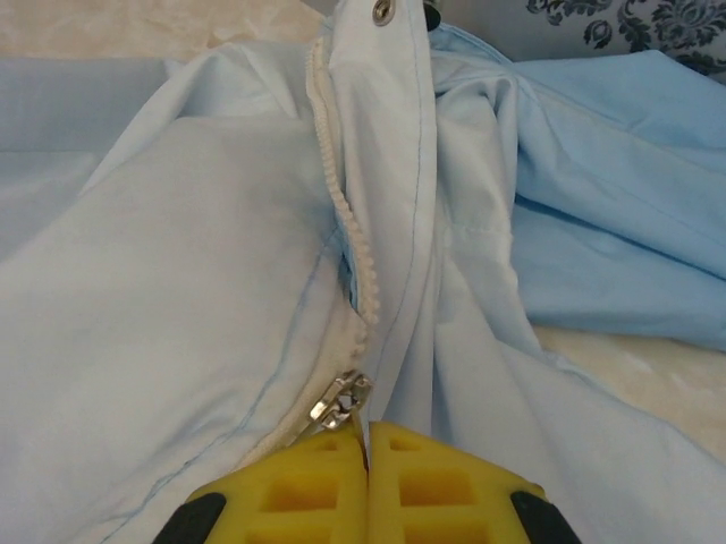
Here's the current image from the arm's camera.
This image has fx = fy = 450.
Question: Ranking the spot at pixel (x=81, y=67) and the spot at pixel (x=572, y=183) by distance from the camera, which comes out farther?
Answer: spot at pixel (x=81, y=67)

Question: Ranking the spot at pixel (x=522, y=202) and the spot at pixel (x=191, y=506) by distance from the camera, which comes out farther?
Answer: spot at pixel (x=522, y=202)

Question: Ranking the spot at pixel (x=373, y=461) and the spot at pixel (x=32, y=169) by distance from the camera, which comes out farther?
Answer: spot at pixel (x=32, y=169)

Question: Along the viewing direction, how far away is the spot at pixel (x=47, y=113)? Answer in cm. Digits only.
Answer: 25

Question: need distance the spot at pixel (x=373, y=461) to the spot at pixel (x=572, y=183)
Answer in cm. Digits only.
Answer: 18

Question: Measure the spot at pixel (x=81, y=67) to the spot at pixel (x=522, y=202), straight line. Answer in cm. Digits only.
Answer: 27

